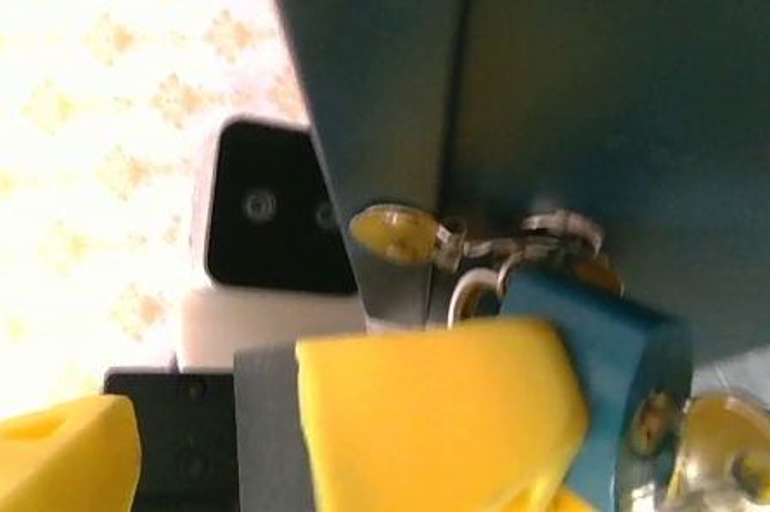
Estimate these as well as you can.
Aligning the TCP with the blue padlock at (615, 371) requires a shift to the right.
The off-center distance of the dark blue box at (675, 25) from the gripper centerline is 2.1 centimeters to the right.
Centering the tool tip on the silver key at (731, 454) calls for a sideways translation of 3.8 centimeters to the right.
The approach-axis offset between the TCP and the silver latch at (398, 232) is 2.3 centimeters.
